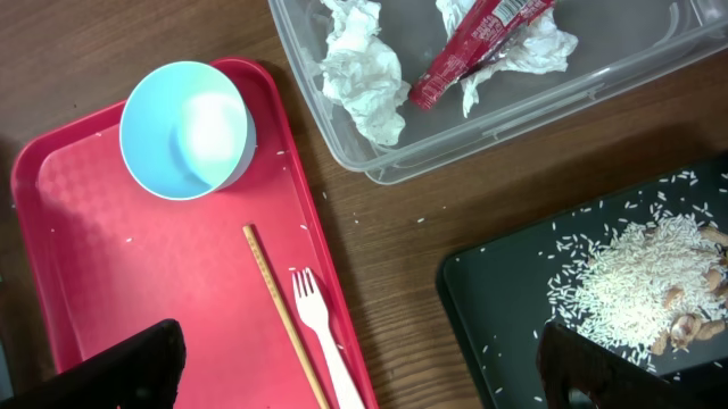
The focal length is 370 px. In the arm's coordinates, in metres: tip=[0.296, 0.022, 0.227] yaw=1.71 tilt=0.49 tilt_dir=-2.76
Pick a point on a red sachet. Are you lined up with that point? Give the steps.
Red sachet: pixel (478, 41)
Where the gripper would land: (395, 255)
Error right in the image ≈ 0.067 m
Error up in the image ≈ 0.173 m
Image right, in the arm's axes = (cos(yaw), sin(yaw)) = (cos(1.71), sin(1.71)) = (-0.139, 0.990)
Image up, in the arm's axes = (-sin(yaw), cos(yaw)) = (-0.990, -0.139)
Move = error right * image right + error up * image up = 0.067 * (-0.139, 0.990) + 0.173 * (-0.990, -0.139) = (-0.181, 0.042) m
Goal = tip + move = (0.296, 0.022) + (-0.181, 0.042) = (0.115, 0.064) m
Length of the move = sqrt((-0.181)^2 + 0.042^2) = 0.186 m
Lined up (within 0.02 m)? 0.186 >= 0.02, so no
